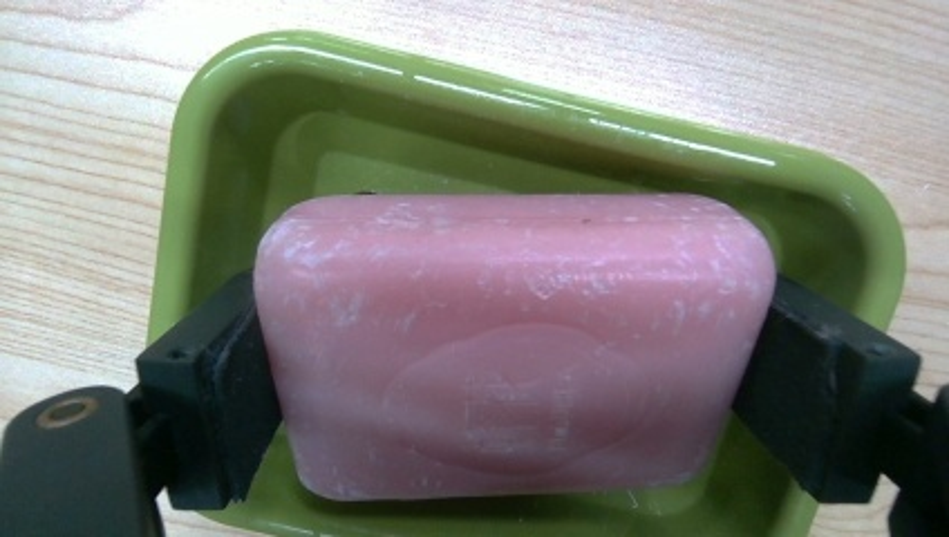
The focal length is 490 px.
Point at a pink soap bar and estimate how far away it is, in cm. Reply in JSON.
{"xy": [511, 334], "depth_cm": 6.8}
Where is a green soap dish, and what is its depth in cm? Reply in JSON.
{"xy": [321, 117], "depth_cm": 9.8}
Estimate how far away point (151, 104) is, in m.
0.113
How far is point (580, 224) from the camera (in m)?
0.068
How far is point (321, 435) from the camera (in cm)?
7.7
